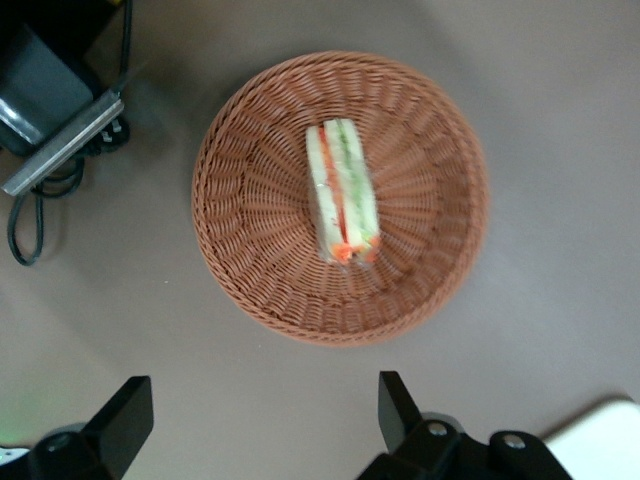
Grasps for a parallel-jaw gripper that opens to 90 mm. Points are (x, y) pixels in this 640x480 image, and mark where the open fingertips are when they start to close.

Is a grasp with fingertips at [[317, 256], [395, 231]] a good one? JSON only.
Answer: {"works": true}

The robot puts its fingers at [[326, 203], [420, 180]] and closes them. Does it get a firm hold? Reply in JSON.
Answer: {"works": false, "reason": "finger_hits_object"}

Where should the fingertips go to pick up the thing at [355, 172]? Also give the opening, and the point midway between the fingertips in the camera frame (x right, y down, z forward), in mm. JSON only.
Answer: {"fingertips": [[308, 219], [385, 190]], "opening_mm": 70, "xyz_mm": [20, -35, 335]}

